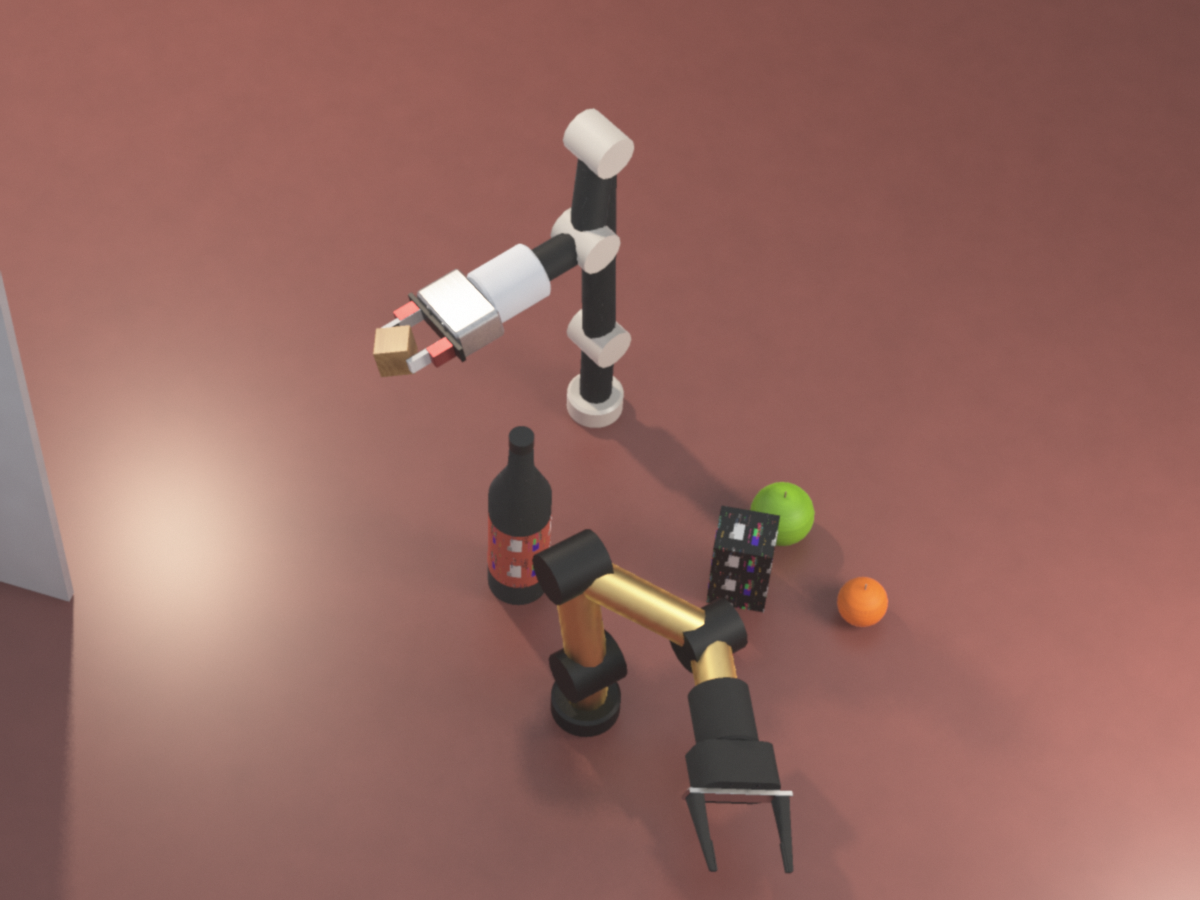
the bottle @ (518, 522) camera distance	10.1 feet.
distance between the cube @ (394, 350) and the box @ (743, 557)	1.7 feet.
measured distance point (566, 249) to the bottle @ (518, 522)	1.1 feet.
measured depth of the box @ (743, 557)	10.3 feet.
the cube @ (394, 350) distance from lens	9.7 feet.
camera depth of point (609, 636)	10.0 feet.
